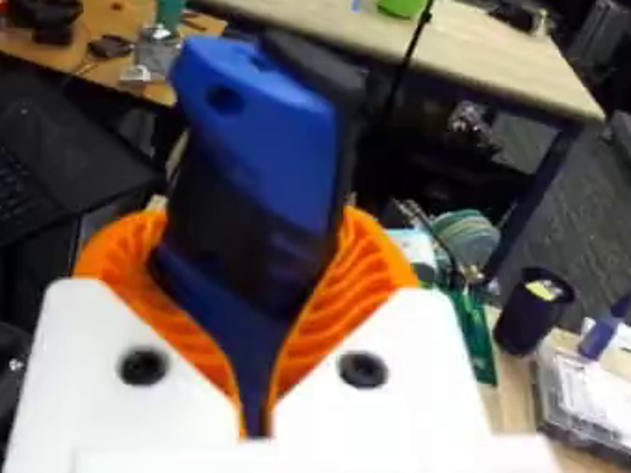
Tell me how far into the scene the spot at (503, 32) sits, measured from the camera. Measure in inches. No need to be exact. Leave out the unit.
109
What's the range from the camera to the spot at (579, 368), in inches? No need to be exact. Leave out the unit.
36
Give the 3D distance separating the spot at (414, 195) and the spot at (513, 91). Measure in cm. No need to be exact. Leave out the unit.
48
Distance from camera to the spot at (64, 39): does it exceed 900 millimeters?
yes
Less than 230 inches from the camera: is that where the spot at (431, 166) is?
yes
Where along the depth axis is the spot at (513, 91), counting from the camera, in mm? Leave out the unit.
2231
